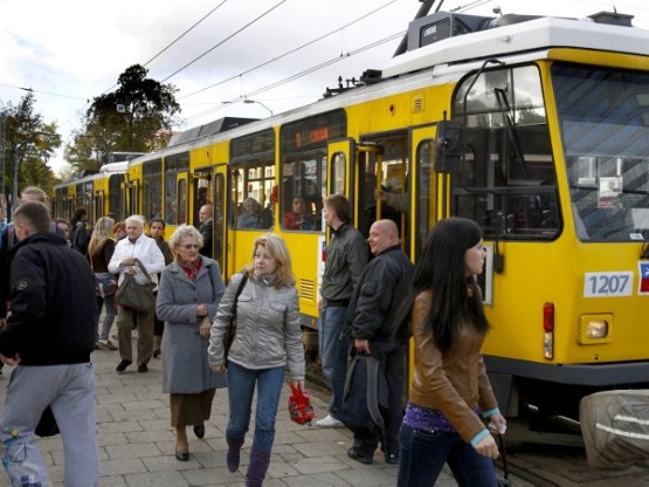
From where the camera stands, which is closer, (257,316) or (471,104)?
(257,316)

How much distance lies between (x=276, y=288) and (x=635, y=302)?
266 cm

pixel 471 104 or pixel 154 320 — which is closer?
pixel 471 104

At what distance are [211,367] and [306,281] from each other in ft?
12.6

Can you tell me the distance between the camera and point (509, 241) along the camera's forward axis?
6.43m

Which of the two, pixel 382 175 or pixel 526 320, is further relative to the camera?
pixel 382 175

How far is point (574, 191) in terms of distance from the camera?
628cm

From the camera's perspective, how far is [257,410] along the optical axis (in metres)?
5.49

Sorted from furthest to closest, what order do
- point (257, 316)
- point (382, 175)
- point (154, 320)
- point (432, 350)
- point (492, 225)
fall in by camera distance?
point (154, 320) > point (382, 175) > point (492, 225) > point (257, 316) > point (432, 350)

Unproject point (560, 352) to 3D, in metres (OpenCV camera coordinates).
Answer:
(1.63, 0.76, 6.09)

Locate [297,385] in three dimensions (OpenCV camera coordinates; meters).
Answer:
(-0.17, 0.89, 5.56)

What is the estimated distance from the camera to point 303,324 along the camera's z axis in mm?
9431

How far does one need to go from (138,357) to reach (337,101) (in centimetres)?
364

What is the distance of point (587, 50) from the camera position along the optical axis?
21.2 feet

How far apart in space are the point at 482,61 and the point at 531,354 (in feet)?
7.30

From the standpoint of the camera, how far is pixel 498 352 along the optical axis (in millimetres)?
6463

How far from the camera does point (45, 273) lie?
182 inches

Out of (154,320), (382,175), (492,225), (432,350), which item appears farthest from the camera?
(154,320)

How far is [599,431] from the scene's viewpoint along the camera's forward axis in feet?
18.4

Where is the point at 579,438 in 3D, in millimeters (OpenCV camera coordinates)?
(1918, 1465, 6628)

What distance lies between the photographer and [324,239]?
8.92m

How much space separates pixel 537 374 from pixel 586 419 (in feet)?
1.83

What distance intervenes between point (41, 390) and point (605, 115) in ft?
14.4
